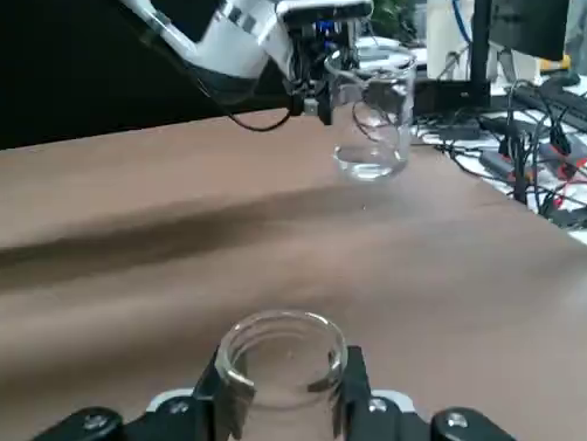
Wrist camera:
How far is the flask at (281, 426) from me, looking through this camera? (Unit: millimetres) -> 133 millimeters
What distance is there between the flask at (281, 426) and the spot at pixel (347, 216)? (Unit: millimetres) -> 547 millimeters
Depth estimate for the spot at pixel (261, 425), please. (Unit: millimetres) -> 134 millimeters
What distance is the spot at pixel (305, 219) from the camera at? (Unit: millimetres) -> 681 millimeters
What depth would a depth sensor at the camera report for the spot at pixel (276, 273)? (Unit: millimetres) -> 556 millimeters
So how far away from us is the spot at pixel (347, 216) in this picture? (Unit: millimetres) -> 669 millimeters
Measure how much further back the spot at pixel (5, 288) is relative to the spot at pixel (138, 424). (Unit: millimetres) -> 493 millimeters
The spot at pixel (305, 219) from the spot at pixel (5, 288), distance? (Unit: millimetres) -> 407 millimeters
